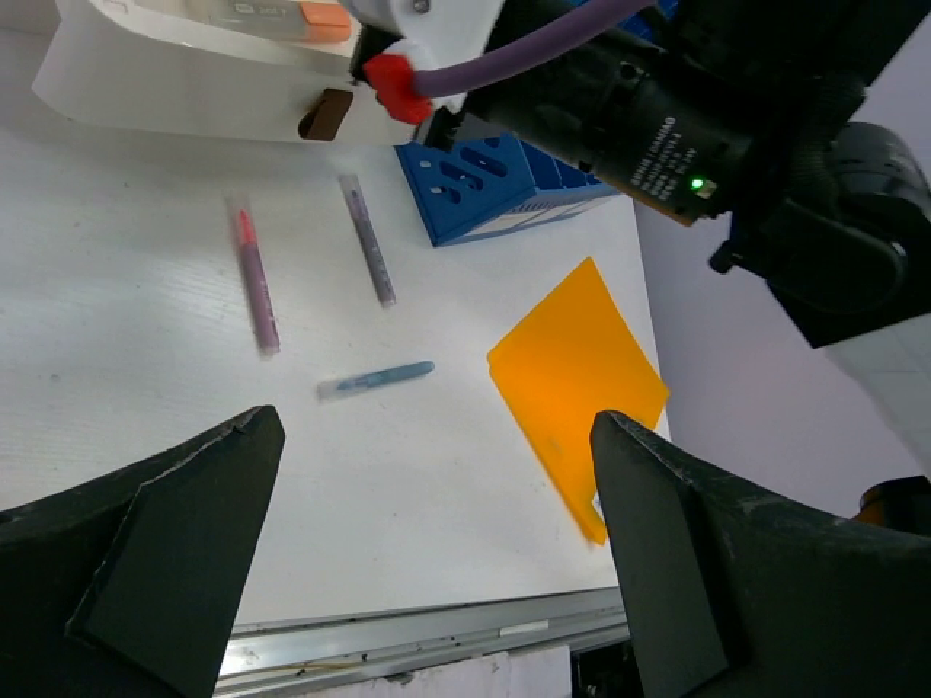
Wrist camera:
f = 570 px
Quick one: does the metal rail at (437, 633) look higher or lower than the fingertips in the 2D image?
The metal rail at (437, 633) is lower in the 2D image.
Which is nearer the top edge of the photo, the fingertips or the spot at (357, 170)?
The spot at (357, 170) is closer to the top edge than the fingertips.
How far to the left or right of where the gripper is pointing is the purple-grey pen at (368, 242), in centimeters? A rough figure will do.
From here, 7 centimeters to the left.
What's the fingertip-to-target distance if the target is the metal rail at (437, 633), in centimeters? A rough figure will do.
Approximately 37 centimeters.
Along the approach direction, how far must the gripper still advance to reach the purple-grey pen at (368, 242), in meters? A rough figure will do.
Around 0.31 meters forward.
